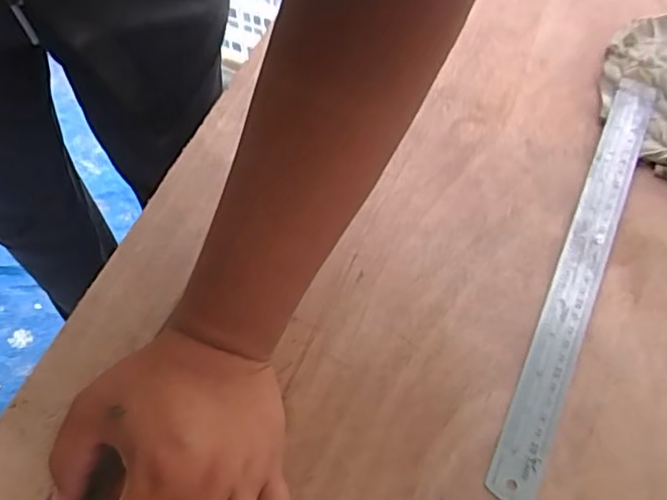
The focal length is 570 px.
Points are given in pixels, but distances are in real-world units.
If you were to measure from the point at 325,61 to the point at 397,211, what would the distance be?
0.145 meters

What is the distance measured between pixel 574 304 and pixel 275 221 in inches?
7.83

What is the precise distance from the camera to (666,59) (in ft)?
1.538

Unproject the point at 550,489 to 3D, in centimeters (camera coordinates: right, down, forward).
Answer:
(11.6, 12.9, 29.2)

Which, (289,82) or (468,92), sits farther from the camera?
(468,92)

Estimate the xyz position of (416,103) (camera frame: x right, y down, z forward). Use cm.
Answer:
(4.0, -7.1, 29.9)

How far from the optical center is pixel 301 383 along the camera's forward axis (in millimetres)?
326

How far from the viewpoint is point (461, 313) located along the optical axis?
0.354 metres

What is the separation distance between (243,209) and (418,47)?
11.2 centimetres

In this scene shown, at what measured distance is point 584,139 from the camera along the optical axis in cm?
43.1

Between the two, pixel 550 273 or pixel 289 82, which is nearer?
pixel 289 82

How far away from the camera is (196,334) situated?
282 mm

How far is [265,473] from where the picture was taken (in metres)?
0.271

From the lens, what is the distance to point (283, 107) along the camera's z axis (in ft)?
0.935

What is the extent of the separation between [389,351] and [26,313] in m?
0.907

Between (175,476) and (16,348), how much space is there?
89.7cm

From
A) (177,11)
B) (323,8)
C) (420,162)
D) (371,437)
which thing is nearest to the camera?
(323,8)

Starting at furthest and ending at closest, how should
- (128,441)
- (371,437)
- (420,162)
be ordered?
(420,162), (371,437), (128,441)

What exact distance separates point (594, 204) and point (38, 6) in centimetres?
42.7

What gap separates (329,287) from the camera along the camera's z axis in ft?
1.183

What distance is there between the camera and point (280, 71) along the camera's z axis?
29.2 cm

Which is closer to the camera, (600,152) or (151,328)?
(151,328)

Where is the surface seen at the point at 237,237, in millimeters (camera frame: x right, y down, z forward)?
(-48, -5, 281)
